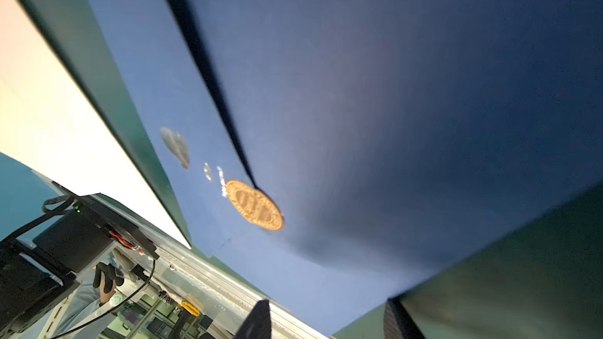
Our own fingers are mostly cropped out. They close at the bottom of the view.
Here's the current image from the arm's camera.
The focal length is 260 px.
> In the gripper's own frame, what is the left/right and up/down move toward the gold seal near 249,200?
2.9 centimeters left, 3.2 centimeters up
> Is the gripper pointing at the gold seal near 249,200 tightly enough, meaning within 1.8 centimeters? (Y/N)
N
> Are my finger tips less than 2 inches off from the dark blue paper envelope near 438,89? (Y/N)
N
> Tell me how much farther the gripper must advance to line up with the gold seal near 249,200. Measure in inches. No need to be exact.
1 inch
